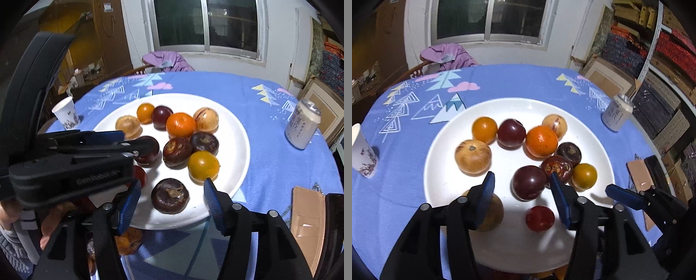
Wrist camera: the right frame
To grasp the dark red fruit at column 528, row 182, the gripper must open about 35 mm.
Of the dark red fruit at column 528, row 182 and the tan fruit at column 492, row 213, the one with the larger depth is the dark red fruit.
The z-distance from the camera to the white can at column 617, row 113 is 253 mm.
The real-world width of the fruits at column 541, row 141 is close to 44 mm.
